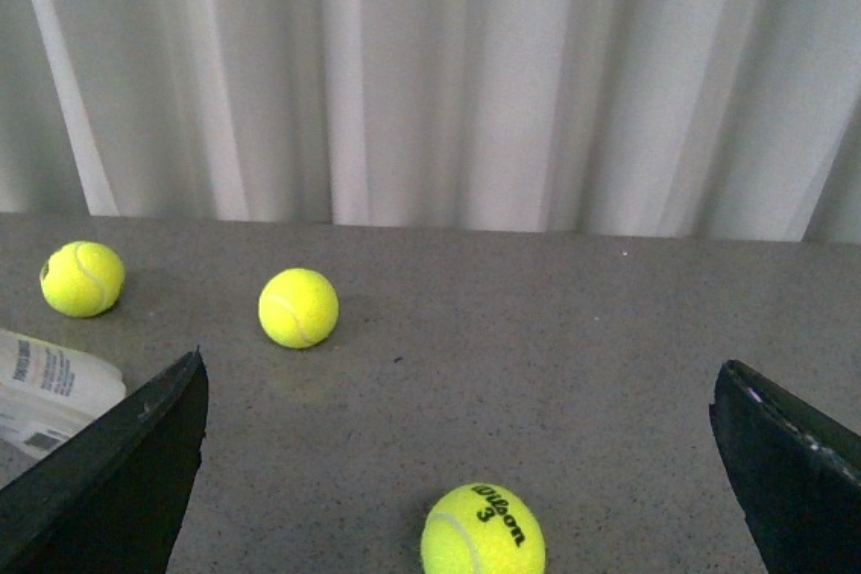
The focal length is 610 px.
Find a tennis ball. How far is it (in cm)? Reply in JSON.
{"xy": [483, 548], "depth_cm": 30.7}
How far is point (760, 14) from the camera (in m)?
0.601
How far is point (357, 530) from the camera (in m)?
0.376
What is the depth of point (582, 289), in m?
0.607
